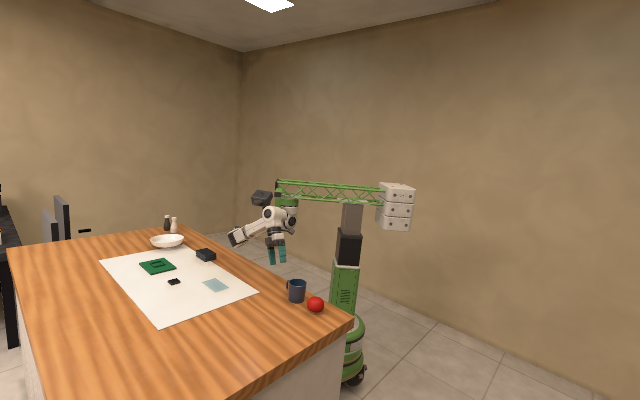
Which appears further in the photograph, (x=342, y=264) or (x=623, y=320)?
(x=623, y=320)

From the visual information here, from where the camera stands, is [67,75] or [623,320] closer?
[623,320]

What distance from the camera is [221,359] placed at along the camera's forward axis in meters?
1.097

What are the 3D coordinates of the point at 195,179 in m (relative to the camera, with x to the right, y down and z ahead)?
(-1.946, -0.320, 4.757)

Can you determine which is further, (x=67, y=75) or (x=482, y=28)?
(x=67, y=75)

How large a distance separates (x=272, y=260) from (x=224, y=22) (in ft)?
11.223

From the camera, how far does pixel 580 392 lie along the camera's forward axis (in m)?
2.340

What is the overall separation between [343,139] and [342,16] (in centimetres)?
130.2

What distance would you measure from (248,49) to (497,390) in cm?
511.6

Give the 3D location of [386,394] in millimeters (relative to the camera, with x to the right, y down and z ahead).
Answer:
(469, 1372, 2147)

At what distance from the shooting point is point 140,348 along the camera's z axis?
1113 millimetres

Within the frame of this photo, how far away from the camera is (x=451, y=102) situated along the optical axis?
9.429ft

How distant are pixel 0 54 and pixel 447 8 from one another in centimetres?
434.6

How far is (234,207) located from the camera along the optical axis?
17.692ft

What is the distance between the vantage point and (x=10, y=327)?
7.253 feet

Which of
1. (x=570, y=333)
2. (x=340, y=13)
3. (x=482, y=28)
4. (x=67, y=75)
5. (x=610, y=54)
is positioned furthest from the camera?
(x=67, y=75)

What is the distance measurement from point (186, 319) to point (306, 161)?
3.094m

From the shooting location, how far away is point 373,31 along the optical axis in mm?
3355

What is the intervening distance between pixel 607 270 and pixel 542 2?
2.098m

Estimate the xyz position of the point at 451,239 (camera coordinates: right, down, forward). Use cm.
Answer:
(128.5, 38.6, 297.5)

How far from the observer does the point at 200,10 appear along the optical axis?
337.2 cm

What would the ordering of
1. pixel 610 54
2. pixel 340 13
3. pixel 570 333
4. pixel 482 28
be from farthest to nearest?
pixel 340 13, pixel 482 28, pixel 570 333, pixel 610 54

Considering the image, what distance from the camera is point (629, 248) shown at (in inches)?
84.99
